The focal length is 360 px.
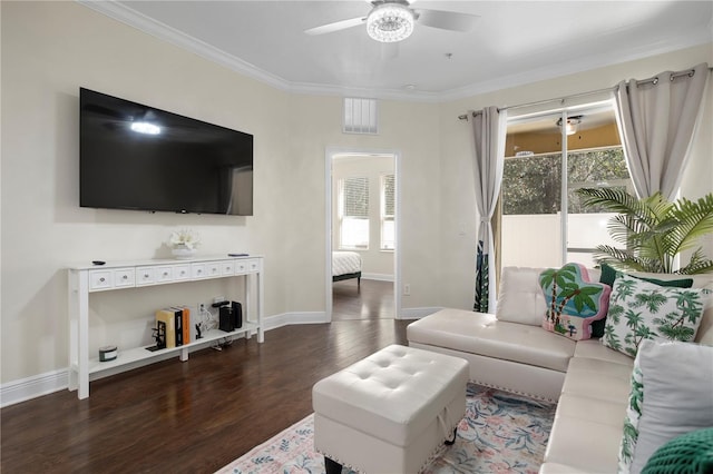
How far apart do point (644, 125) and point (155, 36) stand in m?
4.71

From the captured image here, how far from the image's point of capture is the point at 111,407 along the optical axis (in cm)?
241

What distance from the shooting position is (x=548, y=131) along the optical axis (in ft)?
14.1

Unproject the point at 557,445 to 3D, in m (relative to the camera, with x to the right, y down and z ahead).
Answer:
(0.72, 0.75, 1.29)

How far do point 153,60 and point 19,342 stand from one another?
2501 mm

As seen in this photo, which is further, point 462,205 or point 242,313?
point 462,205

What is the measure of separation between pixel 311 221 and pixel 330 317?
4.21ft

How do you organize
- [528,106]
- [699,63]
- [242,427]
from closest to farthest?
[242,427]
[699,63]
[528,106]

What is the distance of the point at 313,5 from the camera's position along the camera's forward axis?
2.94 m

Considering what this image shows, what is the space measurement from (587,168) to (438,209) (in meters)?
1.81

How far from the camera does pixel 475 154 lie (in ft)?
15.0

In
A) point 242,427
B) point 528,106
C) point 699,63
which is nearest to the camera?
point 242,427

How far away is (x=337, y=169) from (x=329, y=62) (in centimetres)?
512

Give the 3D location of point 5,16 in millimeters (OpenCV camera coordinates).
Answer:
(-2385, -1501, 2436)

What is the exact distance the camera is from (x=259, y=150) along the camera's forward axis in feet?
14.0

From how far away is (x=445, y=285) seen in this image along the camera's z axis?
16.4ft

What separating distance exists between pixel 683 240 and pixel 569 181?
1.39 metres

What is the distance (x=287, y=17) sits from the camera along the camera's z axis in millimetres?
3121

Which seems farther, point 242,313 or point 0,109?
point 242,313

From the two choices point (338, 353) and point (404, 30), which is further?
point (338, 353)

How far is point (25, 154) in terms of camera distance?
2.52 meters

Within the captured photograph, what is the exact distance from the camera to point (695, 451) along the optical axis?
0.67 m

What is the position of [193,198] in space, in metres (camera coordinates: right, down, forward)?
(-1.57, -0.37, 3.46)
